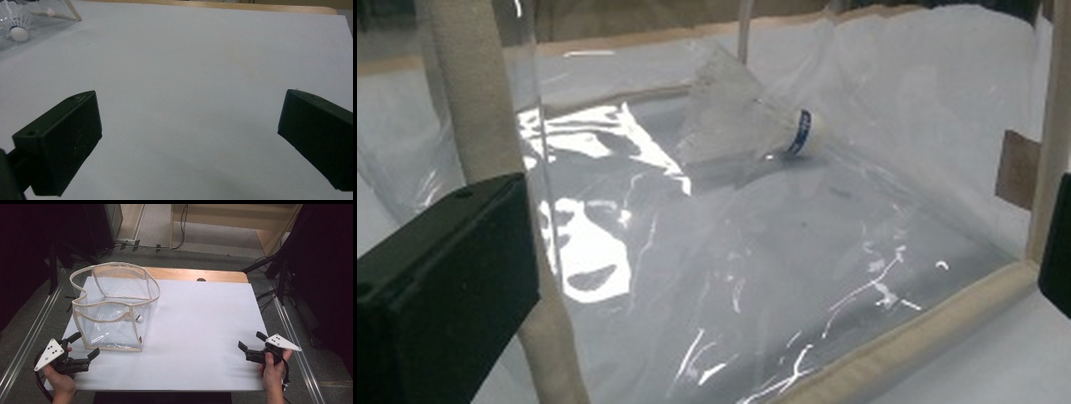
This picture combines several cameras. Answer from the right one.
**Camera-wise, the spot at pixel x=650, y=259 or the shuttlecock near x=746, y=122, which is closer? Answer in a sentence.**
The nearer to the camera, of the spot at pixel x=650, y=259 and the shuttlecock near x=746, y=122, is the spot at pixel x=650, y=259.

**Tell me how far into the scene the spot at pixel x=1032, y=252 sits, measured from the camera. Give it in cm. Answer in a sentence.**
Seen from the camera, the spot at pixel x=1032, y=252 lies at a depth of 21.0 centimeters.

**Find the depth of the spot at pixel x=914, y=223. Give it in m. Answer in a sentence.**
Relative to the camera, the spot at pixel x=914, y=223 sits at a depth of 0.250 meters.

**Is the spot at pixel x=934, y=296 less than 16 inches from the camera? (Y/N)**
Y

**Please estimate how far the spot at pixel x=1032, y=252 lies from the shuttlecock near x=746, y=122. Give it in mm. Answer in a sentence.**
Measured point to point, the spot at pixel x=1032, y=252 and the shuttlecock near x=746, y=122 are 178 millimeters apart.

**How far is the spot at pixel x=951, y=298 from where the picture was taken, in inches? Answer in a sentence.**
The estimated depth of the spot at pixel x=951, y=298 from the camera is 7.5 inches.

